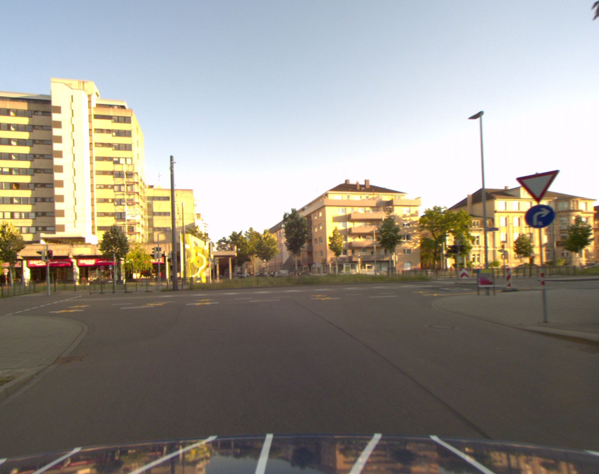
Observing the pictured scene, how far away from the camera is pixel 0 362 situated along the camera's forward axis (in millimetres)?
5568

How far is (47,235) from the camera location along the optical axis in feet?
170

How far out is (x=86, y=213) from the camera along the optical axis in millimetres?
57711

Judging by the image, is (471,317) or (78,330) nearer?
(78,330)

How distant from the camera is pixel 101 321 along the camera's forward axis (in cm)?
1061

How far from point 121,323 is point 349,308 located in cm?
835

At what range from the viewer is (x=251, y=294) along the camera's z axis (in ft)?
64.5

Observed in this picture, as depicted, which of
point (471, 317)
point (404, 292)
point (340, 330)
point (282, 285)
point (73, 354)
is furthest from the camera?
point (282, 285)

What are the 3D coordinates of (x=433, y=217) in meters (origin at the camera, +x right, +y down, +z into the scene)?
(26.67, -3.52, 68.59)

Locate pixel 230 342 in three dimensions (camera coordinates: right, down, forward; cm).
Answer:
(-162, 245, 709)

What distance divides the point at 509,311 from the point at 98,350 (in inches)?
481

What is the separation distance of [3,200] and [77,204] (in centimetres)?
1607

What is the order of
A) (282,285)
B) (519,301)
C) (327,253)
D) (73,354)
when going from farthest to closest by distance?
1. (327,253)
2. (282,285)
3. (519,301)
4. (73,354)

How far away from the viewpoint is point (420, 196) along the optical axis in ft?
225

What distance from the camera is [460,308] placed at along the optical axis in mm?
12148

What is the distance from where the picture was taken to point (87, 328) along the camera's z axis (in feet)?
30.5

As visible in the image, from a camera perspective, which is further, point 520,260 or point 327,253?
point 520,260

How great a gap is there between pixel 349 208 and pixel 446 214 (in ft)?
62.2

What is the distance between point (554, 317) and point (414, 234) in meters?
60.6

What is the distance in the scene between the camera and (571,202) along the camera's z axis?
80.6 meters

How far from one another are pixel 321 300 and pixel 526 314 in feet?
25.8

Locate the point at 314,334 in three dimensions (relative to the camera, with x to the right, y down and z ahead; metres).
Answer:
(0.34, 2.42, 7.80)

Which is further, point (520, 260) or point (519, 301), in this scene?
point (520, 260)
